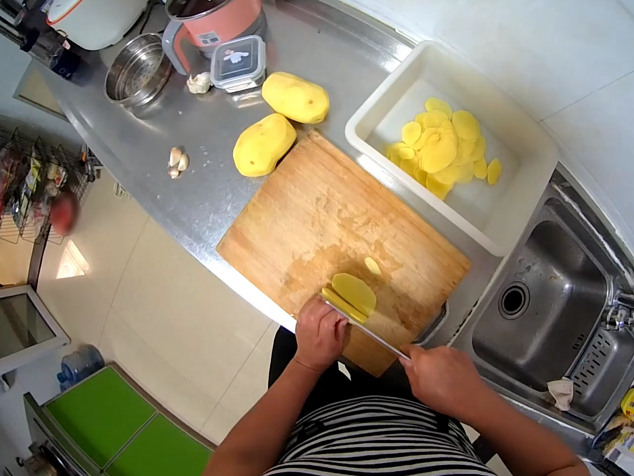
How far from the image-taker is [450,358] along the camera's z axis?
11.75 inches

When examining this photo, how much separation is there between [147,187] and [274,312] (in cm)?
34.1

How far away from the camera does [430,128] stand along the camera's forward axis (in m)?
0.445

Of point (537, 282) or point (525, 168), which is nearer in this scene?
point (525, 168)

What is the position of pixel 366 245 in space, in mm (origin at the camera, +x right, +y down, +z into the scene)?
(78, 12, 464)

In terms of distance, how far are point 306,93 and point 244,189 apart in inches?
7.53

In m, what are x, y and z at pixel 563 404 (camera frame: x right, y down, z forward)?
(0.593, 0.441, 0.455)

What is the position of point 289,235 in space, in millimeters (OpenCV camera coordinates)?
(-44, -4, 473)

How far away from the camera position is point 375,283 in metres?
0.464

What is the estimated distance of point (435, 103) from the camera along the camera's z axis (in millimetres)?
462

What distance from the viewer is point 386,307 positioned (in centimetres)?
46.3

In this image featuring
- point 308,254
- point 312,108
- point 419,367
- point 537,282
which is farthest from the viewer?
point 537,282

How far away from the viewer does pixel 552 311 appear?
63.9 cm

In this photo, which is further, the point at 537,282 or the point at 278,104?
the point at 537,282

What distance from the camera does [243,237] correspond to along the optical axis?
47.6 cm

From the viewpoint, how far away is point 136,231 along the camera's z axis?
1214mm

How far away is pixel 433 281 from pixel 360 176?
0.693 ft

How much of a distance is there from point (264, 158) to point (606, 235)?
728 millimetres

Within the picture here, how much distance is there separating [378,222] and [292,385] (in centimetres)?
28.7

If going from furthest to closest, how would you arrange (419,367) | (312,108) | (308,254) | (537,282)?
1. (537,282)
2. (308,254)
3. (312,108)
4. (419,367)

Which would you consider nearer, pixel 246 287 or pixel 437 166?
pixel 437 166

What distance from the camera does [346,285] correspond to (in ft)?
1.520

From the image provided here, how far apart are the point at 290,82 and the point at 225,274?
0.334 meters
